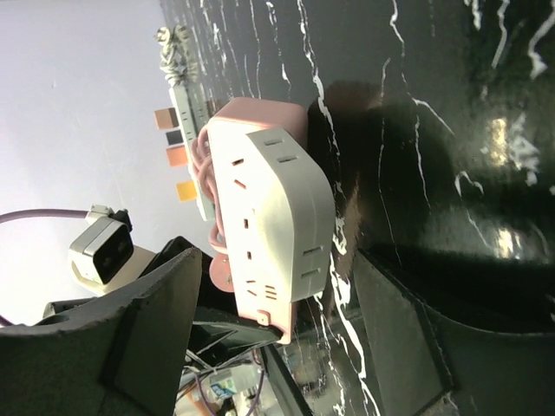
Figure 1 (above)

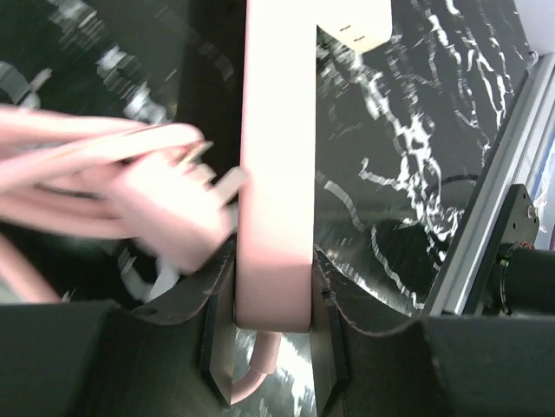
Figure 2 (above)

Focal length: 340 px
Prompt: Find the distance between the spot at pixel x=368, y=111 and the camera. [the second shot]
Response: 22.7 cm.

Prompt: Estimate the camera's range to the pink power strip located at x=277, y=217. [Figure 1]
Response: 13.8 cm or so.

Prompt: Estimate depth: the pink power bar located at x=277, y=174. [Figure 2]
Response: 11.7 cm, roughly.

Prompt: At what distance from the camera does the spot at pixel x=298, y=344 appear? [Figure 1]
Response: 33.0 cm, roughly.

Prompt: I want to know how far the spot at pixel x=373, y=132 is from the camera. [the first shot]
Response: I'd estimate 11.8 cm.

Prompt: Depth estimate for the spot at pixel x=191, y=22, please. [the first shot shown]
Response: Maybe 42.9 cm.

